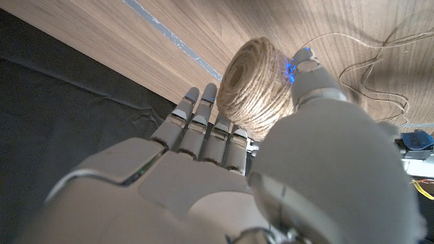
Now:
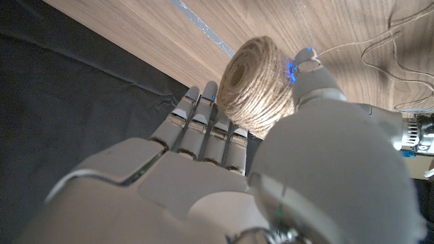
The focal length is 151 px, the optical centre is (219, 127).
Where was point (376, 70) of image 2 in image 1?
[349, 89]
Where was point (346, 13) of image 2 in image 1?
[318, 36]
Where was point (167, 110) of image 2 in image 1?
[144, 124]
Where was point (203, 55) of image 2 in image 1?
[181, 70]
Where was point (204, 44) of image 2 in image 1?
[181, 59]
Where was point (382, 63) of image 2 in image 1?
[355, 83]
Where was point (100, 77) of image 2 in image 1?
[67, 90]
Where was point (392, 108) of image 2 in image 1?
hidden
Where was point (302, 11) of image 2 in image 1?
[276, 32]
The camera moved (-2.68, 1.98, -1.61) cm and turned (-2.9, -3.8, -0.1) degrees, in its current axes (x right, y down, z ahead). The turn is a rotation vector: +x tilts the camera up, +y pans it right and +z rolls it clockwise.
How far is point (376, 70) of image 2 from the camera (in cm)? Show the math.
Same point in image 1: (349, 89)
Lens distortion: small
With the camera's turn undone = (349, 89) rotated by (2.9, 3.8, 0.1) degrees = (370, 78)
Shift in y = 78 - 70 = 8 px, too small to triangulate
Depth by eye ≈ 30.0 cm
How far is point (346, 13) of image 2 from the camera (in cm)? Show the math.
Same point in image 1: (318, 36)
Lens distortion: small, but non-square pixels can throw off triangulation
Depth by eye ≈ 21.9 cm
